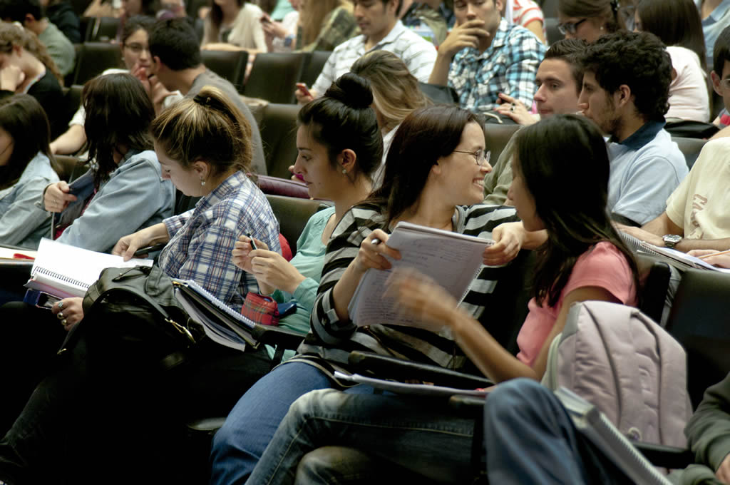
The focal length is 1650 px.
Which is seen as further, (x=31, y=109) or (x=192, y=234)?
(x=31, y=109)

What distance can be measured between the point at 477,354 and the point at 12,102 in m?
4.36

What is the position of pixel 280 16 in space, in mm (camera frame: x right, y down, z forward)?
(-699, -1872, 13641)

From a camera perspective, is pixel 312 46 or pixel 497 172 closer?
pixel 497 172

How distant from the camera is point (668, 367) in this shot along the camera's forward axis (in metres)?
2.83

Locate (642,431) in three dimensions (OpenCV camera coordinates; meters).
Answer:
(0.47, 0.32, 2.80)

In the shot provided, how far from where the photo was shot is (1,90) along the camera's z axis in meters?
8.48

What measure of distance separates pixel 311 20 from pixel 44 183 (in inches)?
172

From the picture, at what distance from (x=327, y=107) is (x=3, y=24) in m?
5.84

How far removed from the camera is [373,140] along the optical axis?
4.90 meters

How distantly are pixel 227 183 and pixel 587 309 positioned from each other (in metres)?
2.44

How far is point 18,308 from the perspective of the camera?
558cm

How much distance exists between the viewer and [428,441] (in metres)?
3.21

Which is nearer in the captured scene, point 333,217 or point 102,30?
point 333,217

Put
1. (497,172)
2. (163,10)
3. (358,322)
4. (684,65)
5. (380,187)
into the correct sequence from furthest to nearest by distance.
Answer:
(163,10) > (684,65) > (497,172) > (380,187) > (358,322)

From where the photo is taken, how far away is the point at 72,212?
255 inches

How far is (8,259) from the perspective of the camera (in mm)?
5484

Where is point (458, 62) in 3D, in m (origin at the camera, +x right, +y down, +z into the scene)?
(0.46, -0.89, 8.13)

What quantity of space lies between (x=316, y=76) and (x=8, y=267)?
4651 mm

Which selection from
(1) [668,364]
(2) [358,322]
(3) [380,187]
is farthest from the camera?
(3) [380,187]

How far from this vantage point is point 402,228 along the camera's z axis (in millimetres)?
3252

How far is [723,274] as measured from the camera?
3318 mm

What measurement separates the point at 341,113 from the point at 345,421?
163 centimetres
